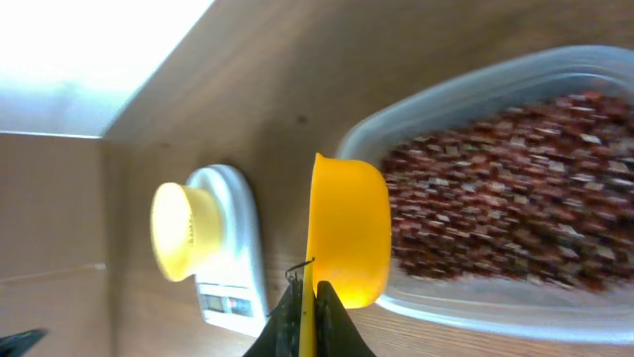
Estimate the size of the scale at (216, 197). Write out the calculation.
Actual size ≈ 22.3 cm
Edges: (197, 170), (216, 324)
Apparent size = √((216 − 197)² + (324 − 170)²) = 155 px
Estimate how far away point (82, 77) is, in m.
0.671
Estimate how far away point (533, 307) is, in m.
0.150
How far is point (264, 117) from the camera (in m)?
0.396
